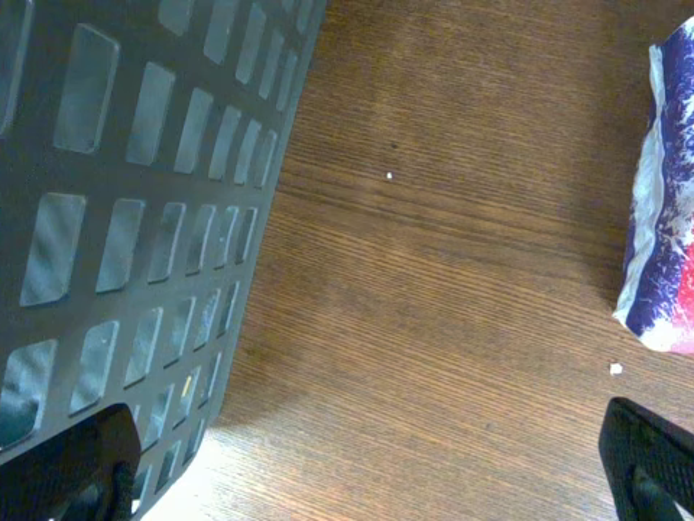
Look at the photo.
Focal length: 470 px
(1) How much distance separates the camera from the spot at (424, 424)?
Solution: 25.8 centimeters
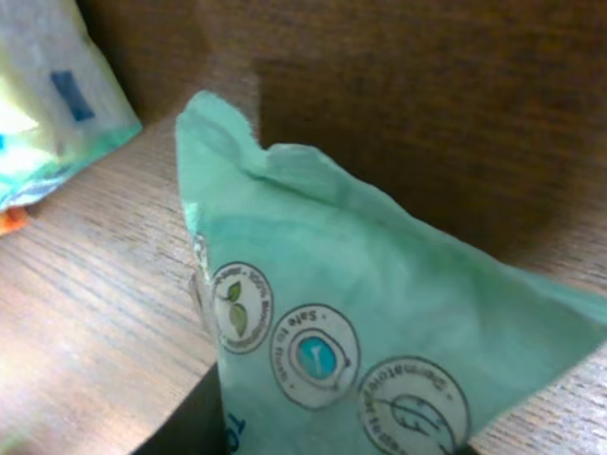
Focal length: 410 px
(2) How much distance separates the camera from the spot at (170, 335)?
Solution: 14.9 centimeters
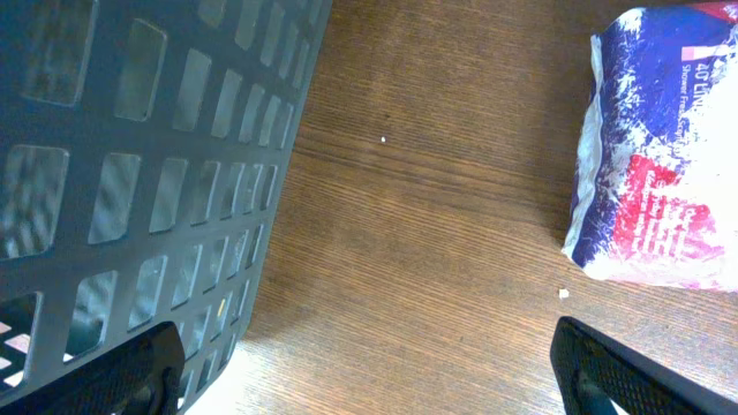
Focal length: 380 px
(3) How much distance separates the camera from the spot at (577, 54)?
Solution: 23.2 centimeters
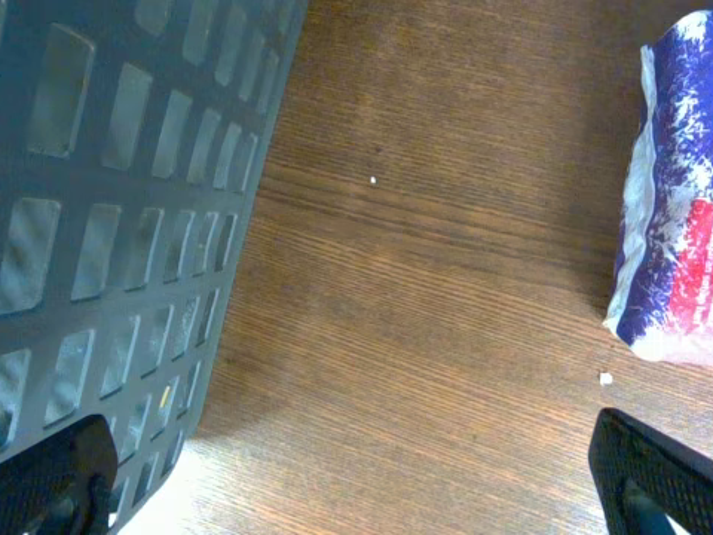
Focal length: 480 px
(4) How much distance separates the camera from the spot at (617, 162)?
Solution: 23.4 centimeters
